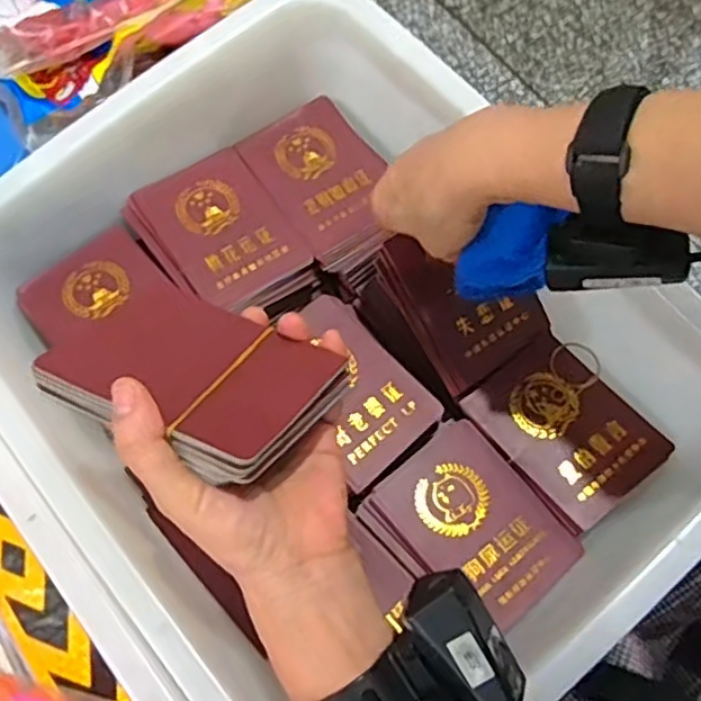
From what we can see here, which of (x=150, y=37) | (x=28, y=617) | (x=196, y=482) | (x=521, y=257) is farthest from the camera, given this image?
(x=150, y=37)

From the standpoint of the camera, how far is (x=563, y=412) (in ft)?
1.605

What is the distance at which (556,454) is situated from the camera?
1.574 feet

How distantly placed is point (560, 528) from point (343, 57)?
0.363 meters

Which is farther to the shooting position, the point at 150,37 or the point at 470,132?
the point at 150,37

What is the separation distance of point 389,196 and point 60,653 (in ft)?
1.145

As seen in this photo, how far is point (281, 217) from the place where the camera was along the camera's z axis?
539 millimetres

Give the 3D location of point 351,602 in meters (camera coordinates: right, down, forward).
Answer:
(0.001, 0.114, 0.320)

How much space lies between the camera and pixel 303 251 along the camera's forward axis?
52.4 centimetres

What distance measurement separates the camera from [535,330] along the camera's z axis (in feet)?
1.683

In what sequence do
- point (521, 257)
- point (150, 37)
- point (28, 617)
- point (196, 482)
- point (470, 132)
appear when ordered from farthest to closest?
1. point (150, 37)
2. point (28, 617)
3. point (521, 257)
4. point (470, 132)
5. point (196, 482)

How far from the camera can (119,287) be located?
20.45 inches

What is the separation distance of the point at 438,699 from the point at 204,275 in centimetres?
32.6

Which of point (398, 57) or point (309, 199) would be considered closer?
point (398, 57)

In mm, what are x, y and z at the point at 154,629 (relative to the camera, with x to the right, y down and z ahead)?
(-105, 150, 384)

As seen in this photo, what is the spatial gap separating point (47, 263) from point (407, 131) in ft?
0.911

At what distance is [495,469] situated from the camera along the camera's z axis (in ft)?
1.586

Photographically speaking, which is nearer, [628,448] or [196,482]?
[196,482]

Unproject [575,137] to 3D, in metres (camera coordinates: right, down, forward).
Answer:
(0.100, -0.094, 0.322)

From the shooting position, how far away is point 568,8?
1.280 m

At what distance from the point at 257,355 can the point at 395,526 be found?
18.2 centimetres

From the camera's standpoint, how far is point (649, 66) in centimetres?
123.9

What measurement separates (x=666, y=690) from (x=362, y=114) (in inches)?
17.93
